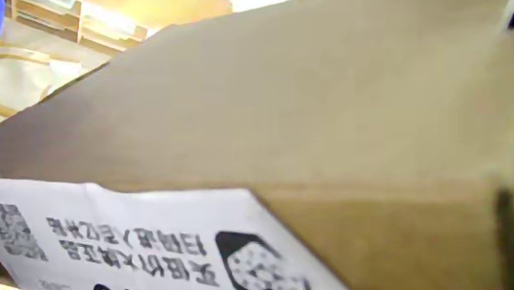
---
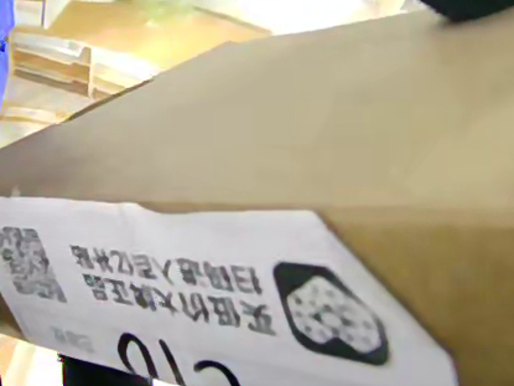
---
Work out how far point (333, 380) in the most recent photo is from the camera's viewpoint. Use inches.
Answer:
Roughly 3.0in from the viewpoint.
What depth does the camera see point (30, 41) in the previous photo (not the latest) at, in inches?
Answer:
Close to 32.0in.
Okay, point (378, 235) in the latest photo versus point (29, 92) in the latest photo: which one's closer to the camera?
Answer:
Looks like point (378, 235) in the latest photo.
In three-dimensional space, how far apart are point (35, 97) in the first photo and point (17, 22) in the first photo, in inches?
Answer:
Roughly 6.8in.
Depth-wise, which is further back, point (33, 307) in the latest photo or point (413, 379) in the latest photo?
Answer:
Point (33, 307) in the latest photo is further.
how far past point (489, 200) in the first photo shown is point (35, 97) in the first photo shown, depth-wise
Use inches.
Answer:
Looks like 27.2in.
